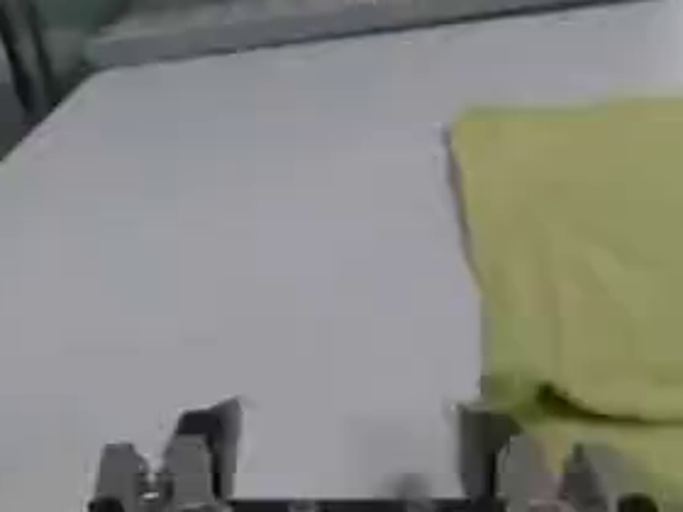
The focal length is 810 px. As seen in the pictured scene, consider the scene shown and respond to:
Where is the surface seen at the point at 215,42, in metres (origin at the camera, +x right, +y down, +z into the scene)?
(-0.177, -0.299, 1.111)

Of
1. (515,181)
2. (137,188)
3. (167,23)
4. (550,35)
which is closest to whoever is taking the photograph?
(515,181)

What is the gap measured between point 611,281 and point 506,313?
1.75 inches

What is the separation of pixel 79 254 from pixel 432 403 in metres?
0.216

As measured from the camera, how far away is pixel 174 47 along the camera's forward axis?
1113 millimetres

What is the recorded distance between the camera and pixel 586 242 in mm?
345

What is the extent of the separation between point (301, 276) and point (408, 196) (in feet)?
0.278

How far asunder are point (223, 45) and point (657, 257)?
2.914 feet

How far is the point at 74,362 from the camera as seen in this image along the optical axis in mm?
320

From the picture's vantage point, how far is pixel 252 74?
645 mm

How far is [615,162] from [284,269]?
0.584ft

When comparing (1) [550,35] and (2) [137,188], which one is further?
(1) [550,35]

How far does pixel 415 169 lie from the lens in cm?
43.9

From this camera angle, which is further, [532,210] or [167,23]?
[167,23]

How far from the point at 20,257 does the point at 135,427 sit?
6.78 inches

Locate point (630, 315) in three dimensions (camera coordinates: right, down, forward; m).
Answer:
(0.104, 0.021, 0.297)

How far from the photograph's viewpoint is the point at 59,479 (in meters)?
0.261

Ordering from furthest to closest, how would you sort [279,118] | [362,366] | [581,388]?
[279,118], [362,366], [581,388]

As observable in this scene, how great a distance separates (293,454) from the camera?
0.259 metres

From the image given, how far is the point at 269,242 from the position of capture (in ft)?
1.275

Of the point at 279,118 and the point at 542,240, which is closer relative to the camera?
the point at 542,240

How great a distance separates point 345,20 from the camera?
3.599 feet

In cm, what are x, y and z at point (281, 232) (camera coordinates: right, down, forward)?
(-3.0, -1.2, 39.4)
